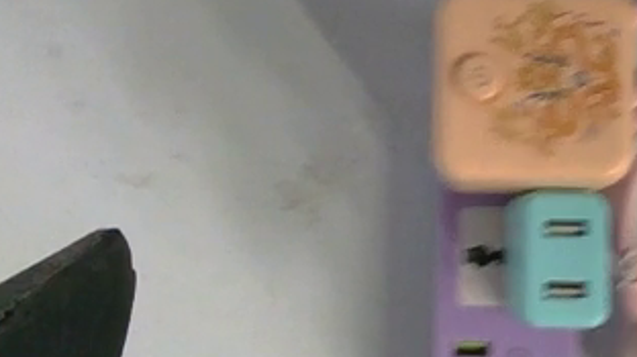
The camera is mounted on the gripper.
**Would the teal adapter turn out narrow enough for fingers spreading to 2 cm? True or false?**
False

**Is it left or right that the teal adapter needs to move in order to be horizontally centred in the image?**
Left

